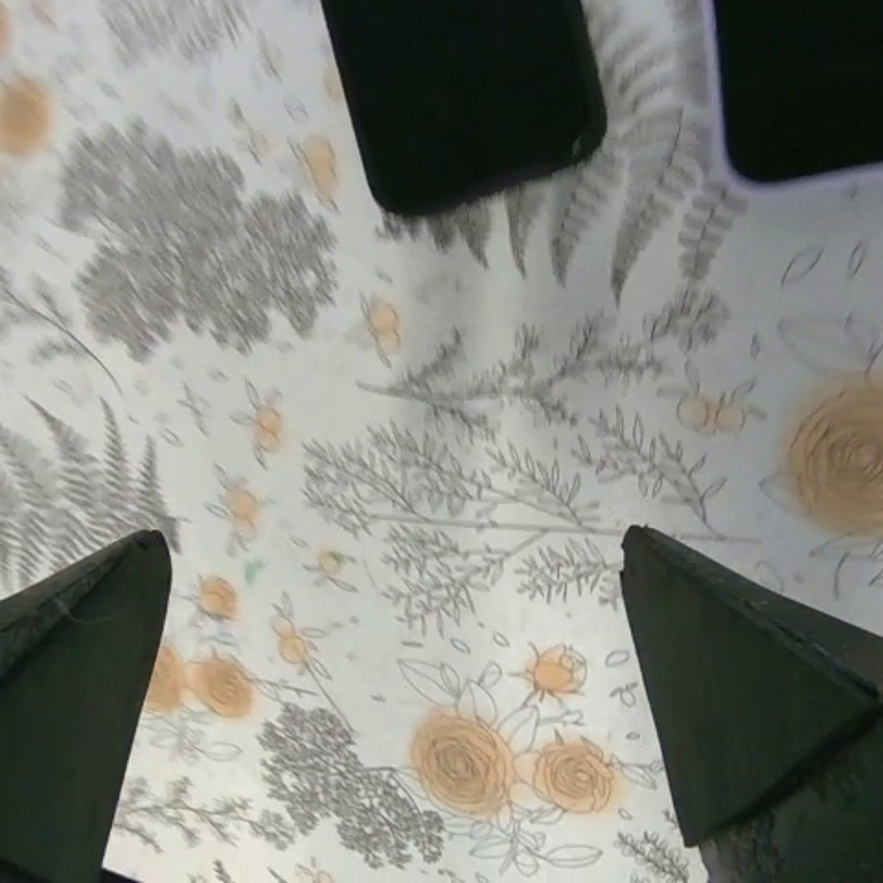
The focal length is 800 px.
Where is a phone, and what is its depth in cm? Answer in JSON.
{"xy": [468, 72], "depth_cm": 23.7}
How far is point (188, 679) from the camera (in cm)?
34.0
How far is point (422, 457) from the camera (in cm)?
27.7
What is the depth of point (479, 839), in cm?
29.5
